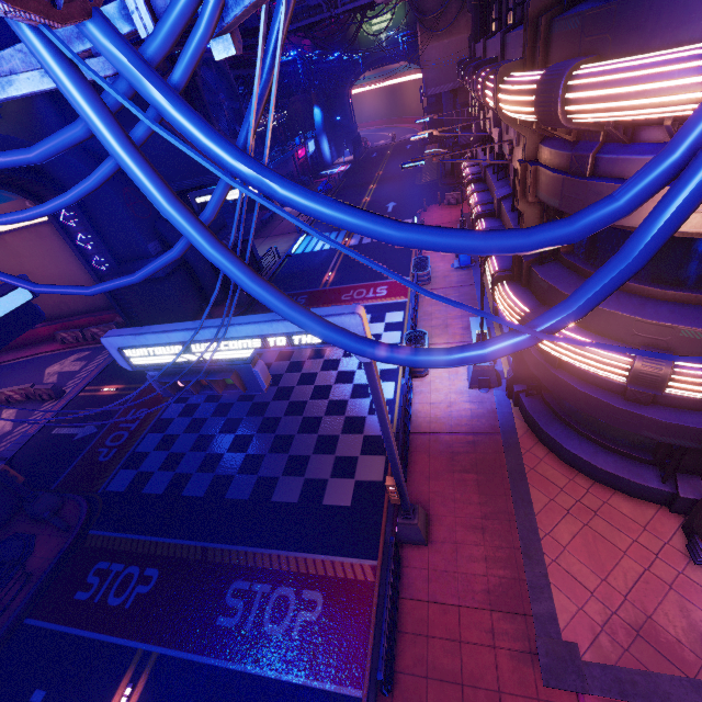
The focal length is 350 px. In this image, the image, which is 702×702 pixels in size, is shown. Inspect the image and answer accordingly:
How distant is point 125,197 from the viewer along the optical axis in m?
19.8

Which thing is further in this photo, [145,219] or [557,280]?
[145,219]

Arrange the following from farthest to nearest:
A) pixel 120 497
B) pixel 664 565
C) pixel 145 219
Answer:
1. pixel 145 219
2. pixel 120 497
3. pixel 664 565

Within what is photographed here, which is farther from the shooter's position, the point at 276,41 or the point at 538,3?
the point at 538,3

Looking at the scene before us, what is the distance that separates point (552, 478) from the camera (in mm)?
9977

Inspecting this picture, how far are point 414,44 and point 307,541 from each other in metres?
66.4

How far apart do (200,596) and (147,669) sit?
1750mm

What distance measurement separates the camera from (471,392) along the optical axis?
1317 cm

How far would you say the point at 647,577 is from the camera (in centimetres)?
781

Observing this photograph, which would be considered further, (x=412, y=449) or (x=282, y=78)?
(x=282, y=78)

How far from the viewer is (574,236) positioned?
256 centimetres

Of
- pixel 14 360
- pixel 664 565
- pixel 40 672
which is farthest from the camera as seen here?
pixel 14 360

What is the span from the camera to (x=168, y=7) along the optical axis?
2.53 metres

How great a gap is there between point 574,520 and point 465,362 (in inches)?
338

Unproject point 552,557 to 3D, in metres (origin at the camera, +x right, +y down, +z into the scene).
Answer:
(4.87, 5.01, 8.50)

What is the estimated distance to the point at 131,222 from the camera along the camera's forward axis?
20.0m

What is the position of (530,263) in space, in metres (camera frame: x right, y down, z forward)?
(4.60, -2.24, 9.00)

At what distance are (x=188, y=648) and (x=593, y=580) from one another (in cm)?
999

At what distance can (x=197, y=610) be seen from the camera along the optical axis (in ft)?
31.4

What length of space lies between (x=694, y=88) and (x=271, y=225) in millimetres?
37261

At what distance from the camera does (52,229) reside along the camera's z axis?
2183 centimetres

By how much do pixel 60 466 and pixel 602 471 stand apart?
20.5 m

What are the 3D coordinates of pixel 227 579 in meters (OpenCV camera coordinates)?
(-3.53, 6.54, 10.04)
